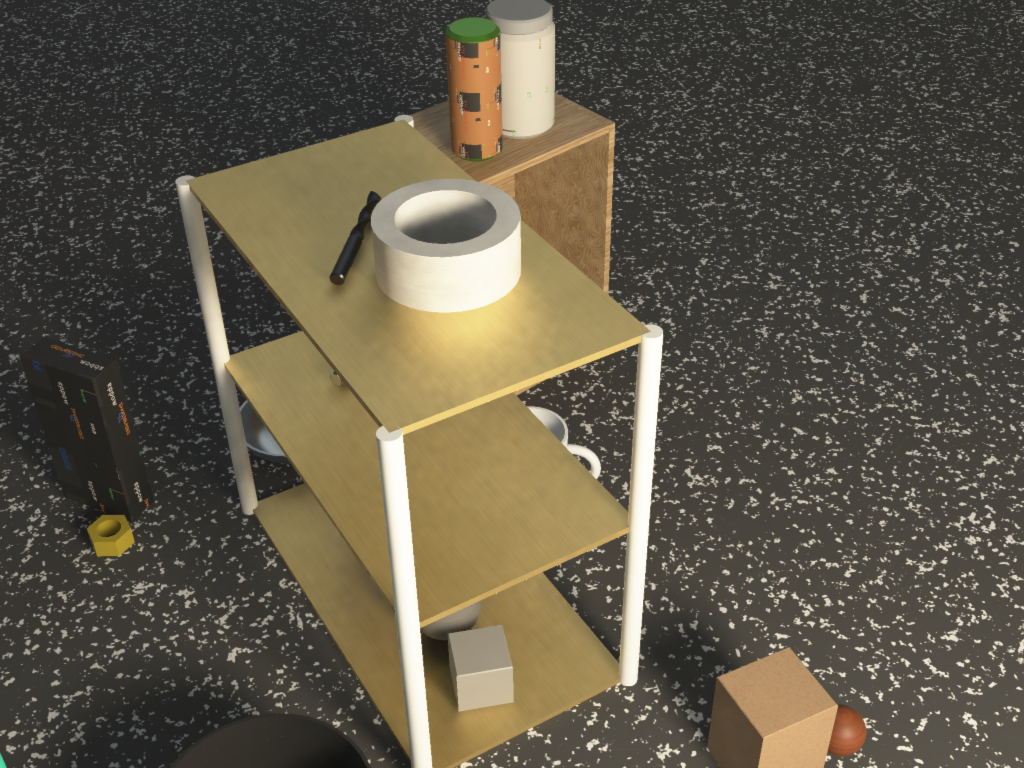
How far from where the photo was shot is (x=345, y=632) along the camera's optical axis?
119.9 centimetres

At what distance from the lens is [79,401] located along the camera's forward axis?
123.6 centimetres

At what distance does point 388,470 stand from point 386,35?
158.4 cm

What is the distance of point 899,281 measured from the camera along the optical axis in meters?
1.649

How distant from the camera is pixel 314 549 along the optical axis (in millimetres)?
1284

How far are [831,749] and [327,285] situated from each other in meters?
0.569

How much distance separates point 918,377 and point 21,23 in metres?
1.732

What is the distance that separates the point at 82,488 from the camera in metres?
1.329

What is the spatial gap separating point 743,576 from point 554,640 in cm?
20.5

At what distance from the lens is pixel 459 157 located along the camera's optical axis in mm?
1306

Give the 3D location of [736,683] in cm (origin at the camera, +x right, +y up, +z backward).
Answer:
(18.2, -24.2, -103.5)

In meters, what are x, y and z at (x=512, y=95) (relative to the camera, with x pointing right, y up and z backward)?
(0.001, 0.293, -1.302)

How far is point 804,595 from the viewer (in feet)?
4.053

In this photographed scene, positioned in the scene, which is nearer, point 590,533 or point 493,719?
point 590,533

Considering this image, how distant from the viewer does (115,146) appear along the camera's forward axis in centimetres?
196.2

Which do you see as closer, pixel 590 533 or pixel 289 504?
pixel 590 533

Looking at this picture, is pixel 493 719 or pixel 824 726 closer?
pixel 824 726
